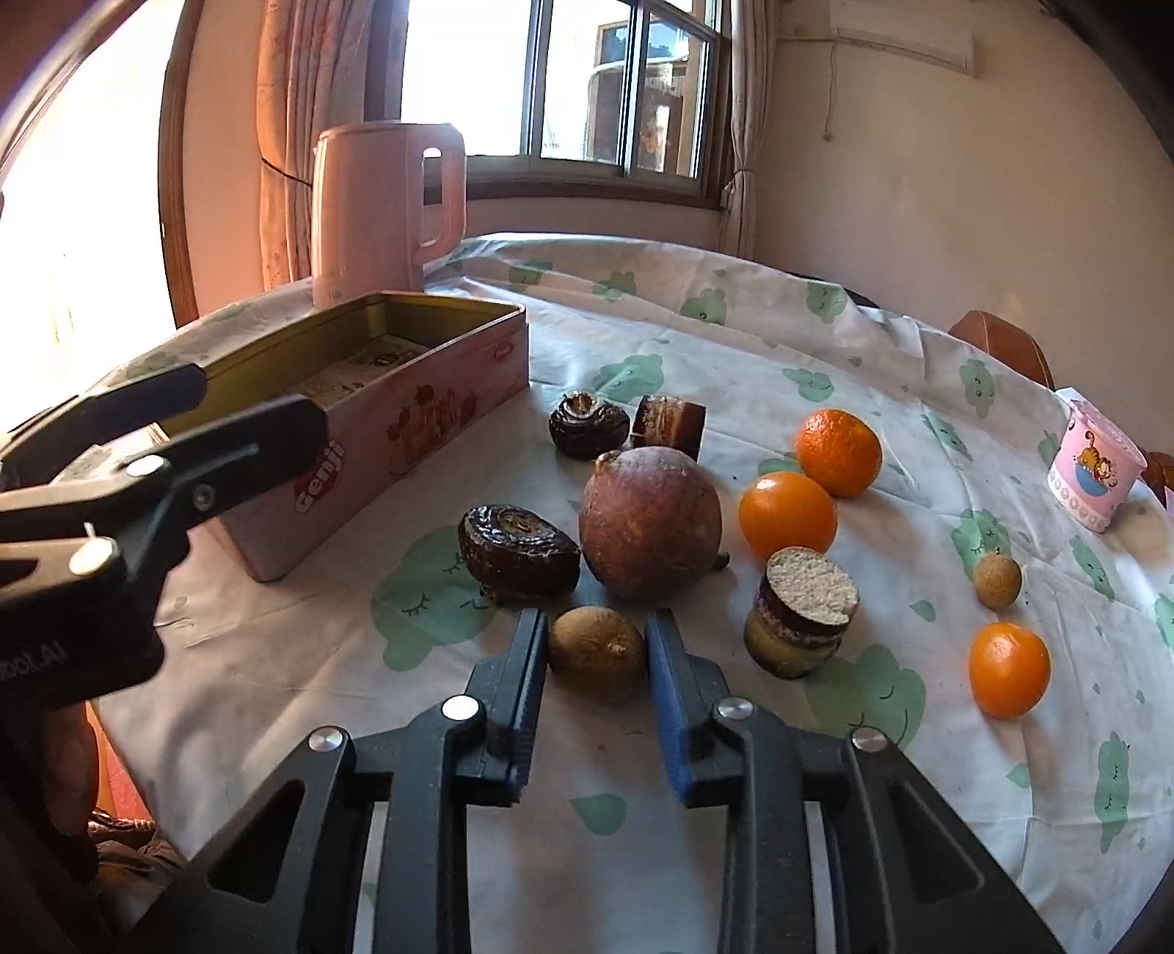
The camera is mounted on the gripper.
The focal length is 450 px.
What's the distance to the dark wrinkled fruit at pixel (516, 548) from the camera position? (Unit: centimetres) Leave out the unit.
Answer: 13.1
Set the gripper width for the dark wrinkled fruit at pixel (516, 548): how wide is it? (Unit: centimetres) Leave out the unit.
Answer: 3.7
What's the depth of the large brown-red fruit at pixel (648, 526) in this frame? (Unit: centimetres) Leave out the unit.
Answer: 12.1
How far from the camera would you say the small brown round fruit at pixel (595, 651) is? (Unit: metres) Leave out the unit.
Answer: 0.107
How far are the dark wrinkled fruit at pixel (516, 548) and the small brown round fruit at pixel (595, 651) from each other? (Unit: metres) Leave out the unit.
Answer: 0.040
